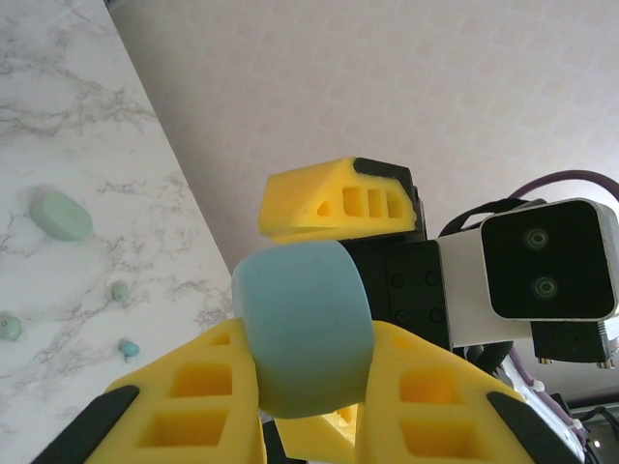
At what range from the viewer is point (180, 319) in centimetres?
54.3

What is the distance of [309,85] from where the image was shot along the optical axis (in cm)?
65.4

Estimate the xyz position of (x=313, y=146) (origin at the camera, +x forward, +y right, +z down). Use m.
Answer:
(0.678, 0.011, -0.152)

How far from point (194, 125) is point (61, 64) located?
24.8cm

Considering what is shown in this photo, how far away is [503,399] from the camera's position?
0.206ft

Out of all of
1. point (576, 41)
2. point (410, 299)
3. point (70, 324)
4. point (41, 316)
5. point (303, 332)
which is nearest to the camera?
point (303, 332)

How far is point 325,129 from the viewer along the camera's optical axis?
2.184 feet

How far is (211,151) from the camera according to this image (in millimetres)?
727

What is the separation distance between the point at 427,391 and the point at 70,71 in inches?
24.30

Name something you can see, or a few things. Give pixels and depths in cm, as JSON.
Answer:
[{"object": "wireless bluetooth earbuds", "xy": [120, 290], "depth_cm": 46.4}, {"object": "charging case", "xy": [305, 329], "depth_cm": 7.2}]

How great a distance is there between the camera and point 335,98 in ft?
2.128

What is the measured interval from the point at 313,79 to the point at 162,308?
445mm

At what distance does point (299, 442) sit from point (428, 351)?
6.1 cm

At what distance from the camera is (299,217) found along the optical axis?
108 millimetres

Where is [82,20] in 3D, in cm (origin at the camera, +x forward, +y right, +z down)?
(57.3, -34.6, -32.3)

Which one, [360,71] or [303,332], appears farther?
[360,71]

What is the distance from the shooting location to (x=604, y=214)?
128mm

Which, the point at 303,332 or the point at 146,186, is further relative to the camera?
the point at 146,186
